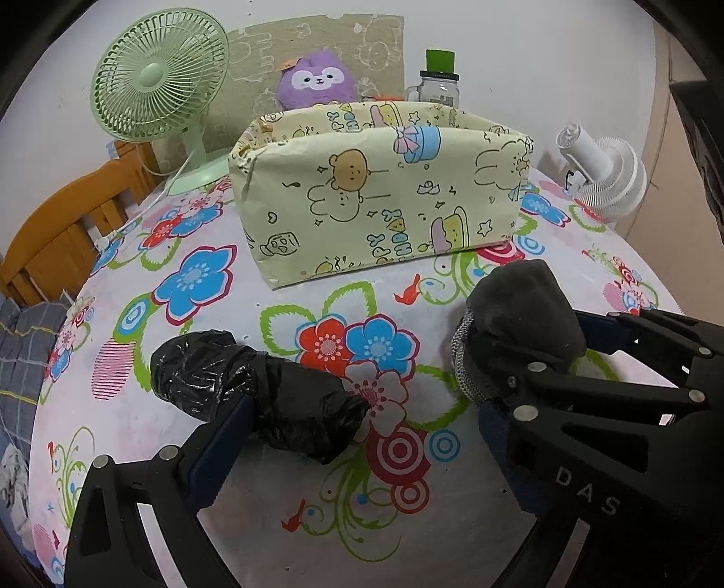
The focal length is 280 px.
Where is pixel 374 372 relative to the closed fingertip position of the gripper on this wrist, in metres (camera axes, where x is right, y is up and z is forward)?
(0.005, 0.005, 0.014)

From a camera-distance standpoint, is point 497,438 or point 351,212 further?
point 351,212

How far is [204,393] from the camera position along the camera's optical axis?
0.11 meters

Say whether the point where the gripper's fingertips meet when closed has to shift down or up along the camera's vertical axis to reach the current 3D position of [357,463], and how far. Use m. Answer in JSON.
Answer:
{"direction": "down", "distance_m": 0.032}

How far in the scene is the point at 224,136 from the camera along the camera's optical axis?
43.8 cm

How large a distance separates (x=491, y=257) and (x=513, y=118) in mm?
635

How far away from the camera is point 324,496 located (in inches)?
4.12

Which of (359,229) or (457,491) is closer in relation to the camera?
(457,491)

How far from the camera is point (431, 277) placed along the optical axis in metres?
0.19

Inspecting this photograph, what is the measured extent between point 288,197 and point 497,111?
692 millimetres

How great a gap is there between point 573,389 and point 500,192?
15.3 centimetres

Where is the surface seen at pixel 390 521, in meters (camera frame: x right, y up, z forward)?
(0.011, -0.089, 0.096)

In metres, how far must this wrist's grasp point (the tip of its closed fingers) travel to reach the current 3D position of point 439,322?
0.06

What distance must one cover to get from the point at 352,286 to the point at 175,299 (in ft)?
0.48

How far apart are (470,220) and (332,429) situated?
0.16m

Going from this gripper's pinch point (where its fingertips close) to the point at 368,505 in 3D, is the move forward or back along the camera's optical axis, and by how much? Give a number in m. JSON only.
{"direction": "back", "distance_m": 0.029}

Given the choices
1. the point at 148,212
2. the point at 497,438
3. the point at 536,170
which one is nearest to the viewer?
the point at 497,438

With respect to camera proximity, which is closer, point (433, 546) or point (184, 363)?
point (433, 546)

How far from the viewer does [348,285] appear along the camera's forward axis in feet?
0.61

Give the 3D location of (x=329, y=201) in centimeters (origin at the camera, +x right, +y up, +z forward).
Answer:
(-2.0, 6.3, 14.2)

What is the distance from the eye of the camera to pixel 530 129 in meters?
0.54

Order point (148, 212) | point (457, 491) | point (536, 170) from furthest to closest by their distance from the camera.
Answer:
point (536, 170), point (148, 212), point (457, 491)

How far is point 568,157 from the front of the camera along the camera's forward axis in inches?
18.74

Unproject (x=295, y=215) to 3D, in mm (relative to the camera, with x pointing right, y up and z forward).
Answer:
(-38, 55, 142)

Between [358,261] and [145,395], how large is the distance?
0.17 meters

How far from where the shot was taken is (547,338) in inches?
4.02

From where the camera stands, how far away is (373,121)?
23.2 cm
